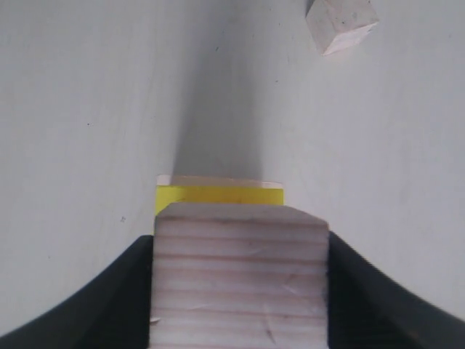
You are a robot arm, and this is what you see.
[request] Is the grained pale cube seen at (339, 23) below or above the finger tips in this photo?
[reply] above
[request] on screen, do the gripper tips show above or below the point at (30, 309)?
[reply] above
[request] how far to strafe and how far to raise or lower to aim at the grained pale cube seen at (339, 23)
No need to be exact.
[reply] right: 0.09m and up: 0.08m
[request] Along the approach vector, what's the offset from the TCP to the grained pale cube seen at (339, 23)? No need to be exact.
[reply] 0.22m
